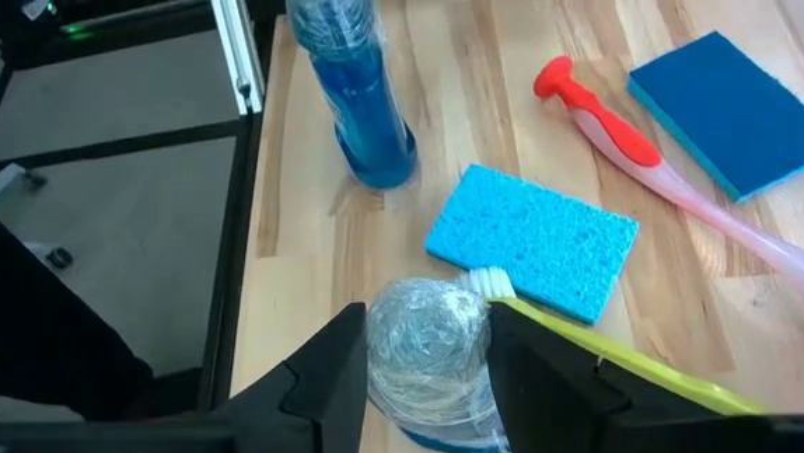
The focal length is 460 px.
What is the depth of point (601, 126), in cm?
27.5
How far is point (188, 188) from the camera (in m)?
1.366
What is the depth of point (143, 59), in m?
1.675
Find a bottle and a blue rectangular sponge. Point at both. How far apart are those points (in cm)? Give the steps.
Bottle: pixel (334, 23), depth ≈ 20.2 cm
Blue rectangular sponge: pixel (514, 226), depth ≈ 26.3 cm
Difference in the image plane ≈ 13.0 cm
Depth difference = 26.3 − 20.2 = 6.1 cm
Total distance = √(difference in the image plane² + depth difference²) = √(13.0² + 6.1²) = 14.4 cm
